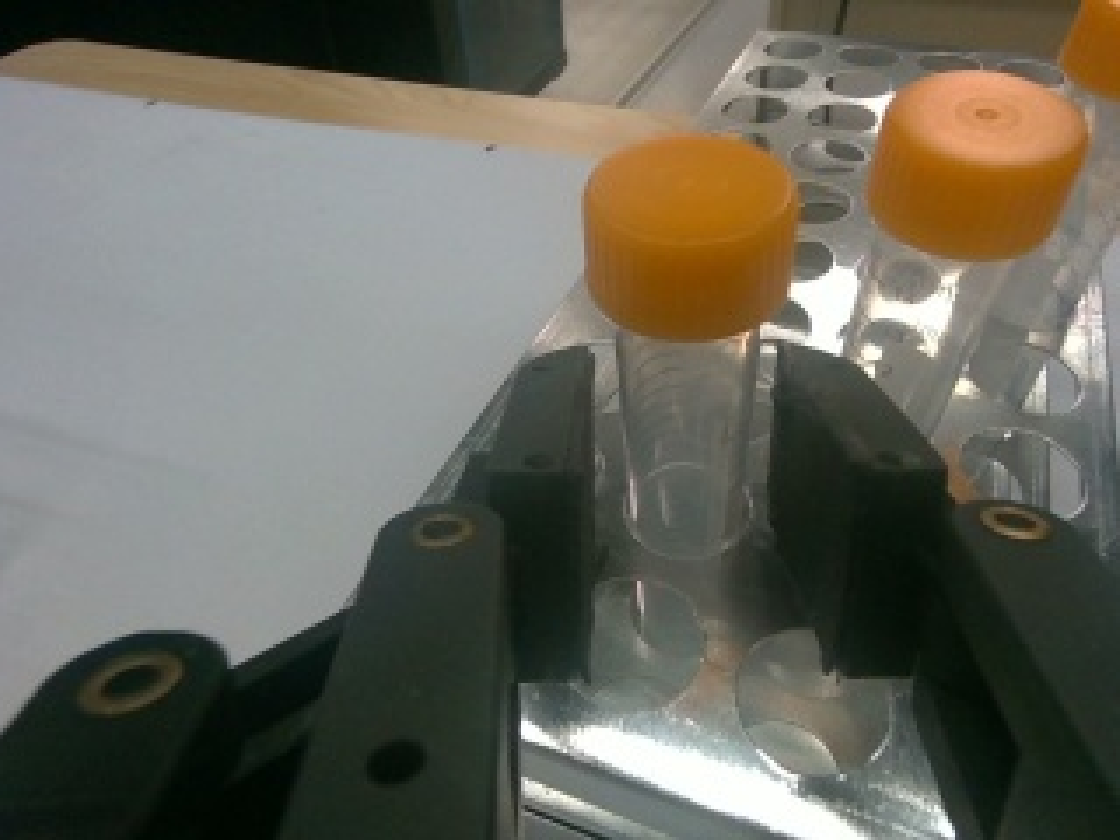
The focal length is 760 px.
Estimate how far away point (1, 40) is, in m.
1.05
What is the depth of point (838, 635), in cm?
7.9
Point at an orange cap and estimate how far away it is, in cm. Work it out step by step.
Location: (687, 197)
Edges: (691, 138), (691, 341)
Size in the image = 341 - 138 = 203 px
Real size ~ 1.8 cm
Distance from the camera = focal length * real size / size in the image = 760 * 1.8 / 203 = 6.7 cm
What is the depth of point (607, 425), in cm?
11.9
